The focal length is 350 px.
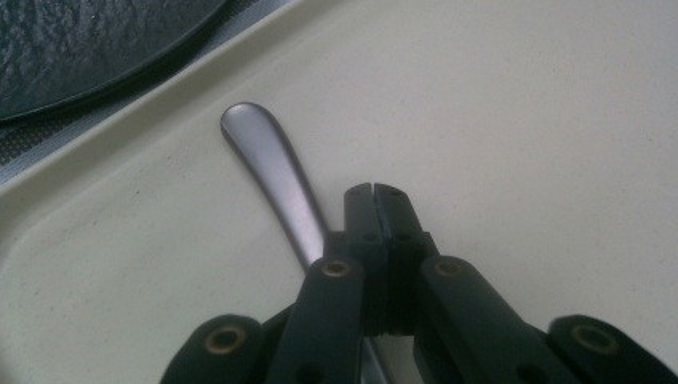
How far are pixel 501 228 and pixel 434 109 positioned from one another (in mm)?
49

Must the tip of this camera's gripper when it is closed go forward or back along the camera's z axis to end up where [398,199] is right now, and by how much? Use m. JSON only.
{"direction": "back", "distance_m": 0.022}

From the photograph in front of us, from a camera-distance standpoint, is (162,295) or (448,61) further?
(448,61)

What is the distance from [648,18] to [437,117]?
113mm

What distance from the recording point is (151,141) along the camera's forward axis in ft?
0.394

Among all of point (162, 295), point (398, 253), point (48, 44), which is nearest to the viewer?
point (398, 253)

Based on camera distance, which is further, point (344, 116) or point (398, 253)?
point (344, 116)

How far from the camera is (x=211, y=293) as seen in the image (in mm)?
106

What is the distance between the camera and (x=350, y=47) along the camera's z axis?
0.139 metres

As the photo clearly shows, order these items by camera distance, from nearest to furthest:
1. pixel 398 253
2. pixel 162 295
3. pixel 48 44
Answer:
pixel 398 253
pixel 162 295
pixel 48 44

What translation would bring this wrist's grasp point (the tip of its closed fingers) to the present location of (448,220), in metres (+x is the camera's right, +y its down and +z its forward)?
(0.027, 0.002, 0.003)

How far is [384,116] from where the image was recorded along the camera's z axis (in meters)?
0.129

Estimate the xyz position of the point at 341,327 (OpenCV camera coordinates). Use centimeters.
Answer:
(0.0, 2.2, 5.6)

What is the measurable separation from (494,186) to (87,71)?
14.5cm

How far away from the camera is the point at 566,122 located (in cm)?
13.2

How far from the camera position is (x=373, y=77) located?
5.30 inches

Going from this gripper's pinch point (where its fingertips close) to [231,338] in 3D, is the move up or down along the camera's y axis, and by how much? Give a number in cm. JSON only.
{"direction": "down", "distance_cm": 1.6}

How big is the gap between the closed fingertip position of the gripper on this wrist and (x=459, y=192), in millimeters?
34

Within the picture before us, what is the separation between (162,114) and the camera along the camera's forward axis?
0.393ft

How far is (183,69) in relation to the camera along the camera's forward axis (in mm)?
128

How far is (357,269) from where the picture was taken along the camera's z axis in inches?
2.74

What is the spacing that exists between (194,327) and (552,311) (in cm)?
11.0

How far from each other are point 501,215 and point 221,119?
0.103 m

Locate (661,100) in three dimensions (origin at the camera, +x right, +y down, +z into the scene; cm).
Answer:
(12.8, -3.7, 13.7)

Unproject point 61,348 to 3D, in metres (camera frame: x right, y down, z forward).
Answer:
(-0.080, 0.045, 0.099)

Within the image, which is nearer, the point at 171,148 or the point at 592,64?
the point at 171,148

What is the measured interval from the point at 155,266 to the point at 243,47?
8.2 cm
